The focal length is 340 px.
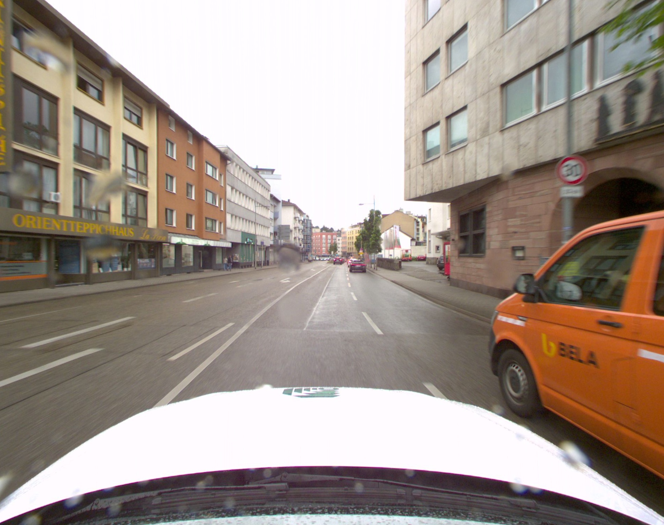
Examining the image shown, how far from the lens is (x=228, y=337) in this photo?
6.67 meters

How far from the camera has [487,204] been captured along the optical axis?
47.7 feet

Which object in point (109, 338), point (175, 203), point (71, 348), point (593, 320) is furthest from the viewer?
point (175, 203)

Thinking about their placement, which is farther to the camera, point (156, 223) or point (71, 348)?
point (156, 223)

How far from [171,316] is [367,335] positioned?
536cm

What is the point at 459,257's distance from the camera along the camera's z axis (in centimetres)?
1812

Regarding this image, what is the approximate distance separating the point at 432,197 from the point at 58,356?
16385 millimetres

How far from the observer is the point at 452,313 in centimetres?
1067

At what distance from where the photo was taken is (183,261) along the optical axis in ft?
112

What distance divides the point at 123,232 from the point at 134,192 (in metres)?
4.06

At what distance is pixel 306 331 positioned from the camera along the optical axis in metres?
7.53

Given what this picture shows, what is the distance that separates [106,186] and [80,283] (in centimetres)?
614

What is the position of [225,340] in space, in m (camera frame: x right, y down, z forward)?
(-2.07, 1.48, 6.50)

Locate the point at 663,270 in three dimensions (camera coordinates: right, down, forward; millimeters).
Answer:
(1953, 43, 2202)

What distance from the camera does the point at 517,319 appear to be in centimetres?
365

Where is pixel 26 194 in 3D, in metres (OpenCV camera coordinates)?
(-14.01, -3.05, 14.61)

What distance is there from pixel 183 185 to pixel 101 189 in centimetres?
953

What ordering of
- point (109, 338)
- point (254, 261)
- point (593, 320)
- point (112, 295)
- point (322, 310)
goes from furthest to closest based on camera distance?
point (254, 261), point (112, 295), point (322, 310), point (109, 338), point (593, 320)

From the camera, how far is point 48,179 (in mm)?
15827

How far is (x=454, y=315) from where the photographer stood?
10224 millimetres

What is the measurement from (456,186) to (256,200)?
4250 centimetres

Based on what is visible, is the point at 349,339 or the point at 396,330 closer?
the point at 349,339

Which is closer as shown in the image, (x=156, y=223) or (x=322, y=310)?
(x=322, y=310)
